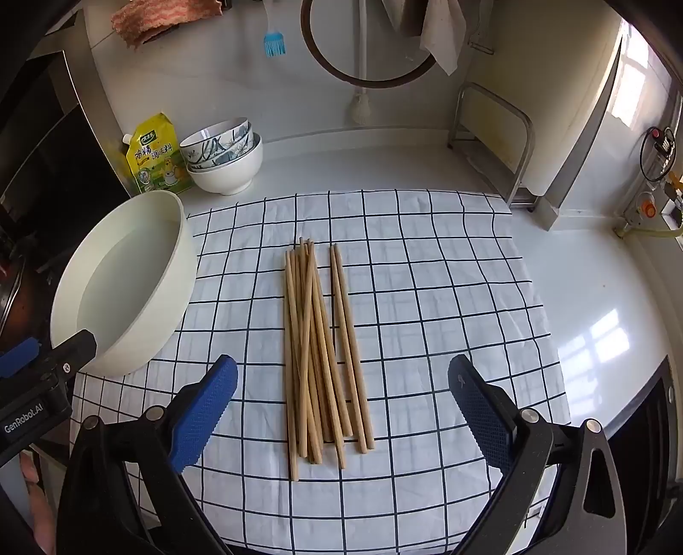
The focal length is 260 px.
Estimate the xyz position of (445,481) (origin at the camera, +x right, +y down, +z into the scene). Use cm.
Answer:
(9.5, 17.7, 18.3)

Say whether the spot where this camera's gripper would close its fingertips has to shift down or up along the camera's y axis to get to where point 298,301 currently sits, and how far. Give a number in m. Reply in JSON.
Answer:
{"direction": "up", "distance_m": 0.025}

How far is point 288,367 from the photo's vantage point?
250 millimetres

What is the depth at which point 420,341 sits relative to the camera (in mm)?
262

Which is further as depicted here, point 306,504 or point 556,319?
point 556,319

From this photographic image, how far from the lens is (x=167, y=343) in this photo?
0.268m

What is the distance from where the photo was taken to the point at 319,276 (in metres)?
0.309

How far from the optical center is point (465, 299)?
28.2cm

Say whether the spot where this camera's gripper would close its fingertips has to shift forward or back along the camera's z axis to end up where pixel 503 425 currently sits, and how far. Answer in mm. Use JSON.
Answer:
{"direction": "back", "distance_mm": 67}

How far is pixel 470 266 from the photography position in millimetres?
306

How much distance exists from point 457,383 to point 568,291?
344 millimetres

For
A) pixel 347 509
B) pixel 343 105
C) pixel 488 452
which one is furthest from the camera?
pixel 343 105

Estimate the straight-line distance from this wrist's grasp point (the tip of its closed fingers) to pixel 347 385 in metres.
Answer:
0.125

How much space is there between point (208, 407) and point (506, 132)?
47.1 centimetres

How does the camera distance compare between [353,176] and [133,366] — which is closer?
[133,366]

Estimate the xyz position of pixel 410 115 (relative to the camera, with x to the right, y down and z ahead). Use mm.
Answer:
(133, -347, 421)

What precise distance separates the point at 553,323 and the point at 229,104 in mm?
614

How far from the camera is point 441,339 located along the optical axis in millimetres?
262

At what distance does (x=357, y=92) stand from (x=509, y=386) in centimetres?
50.9

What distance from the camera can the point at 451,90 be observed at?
1.211 feet

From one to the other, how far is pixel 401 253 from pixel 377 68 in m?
0.336

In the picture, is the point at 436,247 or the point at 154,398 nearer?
the point at 154,398

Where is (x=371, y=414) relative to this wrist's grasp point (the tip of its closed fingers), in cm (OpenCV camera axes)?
(2.5, 7.9, 9.8)

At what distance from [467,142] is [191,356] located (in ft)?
2.036

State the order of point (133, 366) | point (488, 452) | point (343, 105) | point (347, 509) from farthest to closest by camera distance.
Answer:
point (343, 105), point (133, 366), point (347, 509), point (488, 452)

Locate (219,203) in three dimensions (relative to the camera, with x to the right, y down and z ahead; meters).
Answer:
(-0.215, -0.151, 0.401)

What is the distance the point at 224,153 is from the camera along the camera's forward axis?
31.5 centimetres
